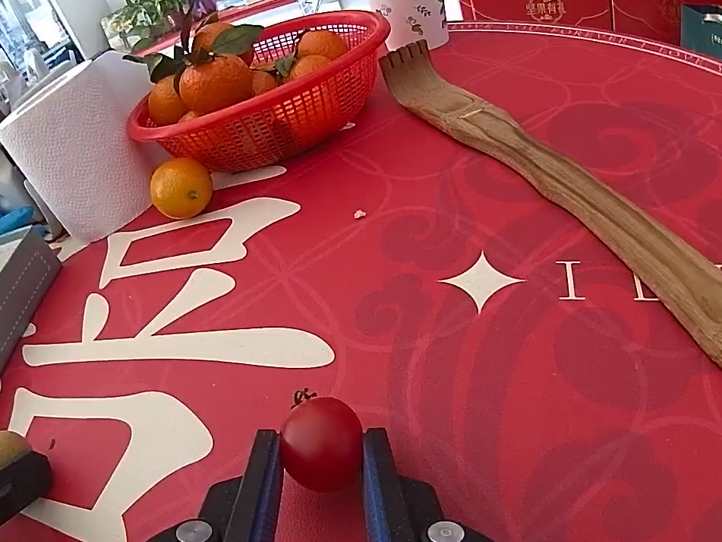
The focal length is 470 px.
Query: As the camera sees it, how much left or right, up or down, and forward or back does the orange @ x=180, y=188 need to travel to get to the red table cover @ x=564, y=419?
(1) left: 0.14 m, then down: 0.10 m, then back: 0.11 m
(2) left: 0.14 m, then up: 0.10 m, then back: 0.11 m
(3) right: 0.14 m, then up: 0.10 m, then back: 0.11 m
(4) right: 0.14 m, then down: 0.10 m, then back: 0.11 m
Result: 4
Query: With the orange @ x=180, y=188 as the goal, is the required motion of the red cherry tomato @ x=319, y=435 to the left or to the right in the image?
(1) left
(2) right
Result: 1
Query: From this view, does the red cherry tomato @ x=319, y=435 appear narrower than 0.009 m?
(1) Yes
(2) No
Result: 2
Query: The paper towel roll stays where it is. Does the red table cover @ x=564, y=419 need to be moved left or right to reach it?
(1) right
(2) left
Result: 2
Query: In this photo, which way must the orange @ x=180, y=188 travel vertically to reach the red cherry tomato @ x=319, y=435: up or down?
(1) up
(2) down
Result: 2
